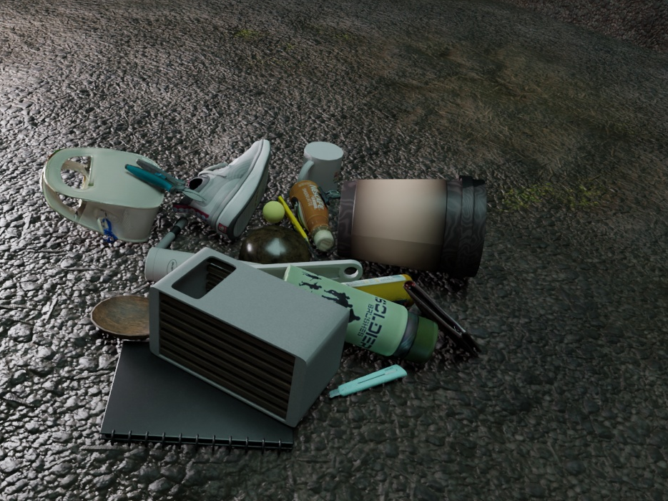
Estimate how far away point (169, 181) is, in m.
1.107
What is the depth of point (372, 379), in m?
0.888
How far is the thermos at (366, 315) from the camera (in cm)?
92.7
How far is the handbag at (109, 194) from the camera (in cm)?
112.2
